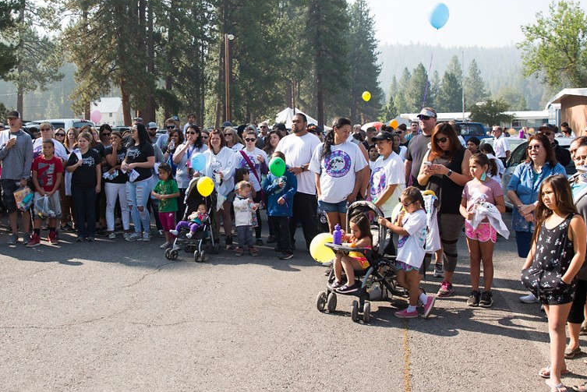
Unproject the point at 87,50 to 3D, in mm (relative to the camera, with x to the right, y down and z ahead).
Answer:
(-11572, -8181, 33728)

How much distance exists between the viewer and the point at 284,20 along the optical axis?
175ft

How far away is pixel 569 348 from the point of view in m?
5.74

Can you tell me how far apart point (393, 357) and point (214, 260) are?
4475 mm

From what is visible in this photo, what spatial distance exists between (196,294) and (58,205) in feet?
14.6

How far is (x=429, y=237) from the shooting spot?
7.28 meters

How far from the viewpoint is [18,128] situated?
10234 mm

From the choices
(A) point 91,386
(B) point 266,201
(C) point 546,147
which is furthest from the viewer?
(B) point 266,201

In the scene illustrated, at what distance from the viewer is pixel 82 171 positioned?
415 inches

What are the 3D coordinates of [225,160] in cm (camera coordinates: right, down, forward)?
(-113, -59, 1029)

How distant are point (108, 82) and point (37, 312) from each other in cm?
2993

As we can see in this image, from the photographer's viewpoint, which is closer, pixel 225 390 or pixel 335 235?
pixel 225 390

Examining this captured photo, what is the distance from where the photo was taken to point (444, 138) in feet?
24.2

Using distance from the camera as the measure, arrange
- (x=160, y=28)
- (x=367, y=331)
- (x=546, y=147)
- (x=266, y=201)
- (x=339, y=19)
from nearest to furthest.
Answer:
1. (x=367, y=331)
2. (x=546, y=147)
3. (x=266, y=201)
4. (x=160, y=28)
5. (x=339, y=19)

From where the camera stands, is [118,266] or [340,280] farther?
[118,266]

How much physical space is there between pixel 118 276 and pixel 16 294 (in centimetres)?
140

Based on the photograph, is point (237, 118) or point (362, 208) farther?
point (237, 118)

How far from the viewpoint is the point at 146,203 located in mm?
11172

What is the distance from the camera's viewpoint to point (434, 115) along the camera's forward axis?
324 inches

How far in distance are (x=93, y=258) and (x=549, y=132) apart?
6.82 meters

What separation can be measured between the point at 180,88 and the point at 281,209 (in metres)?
32.2

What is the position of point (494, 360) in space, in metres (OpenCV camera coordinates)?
(1.64, 1.35, 5.53)

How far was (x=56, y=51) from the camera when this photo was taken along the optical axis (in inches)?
1385
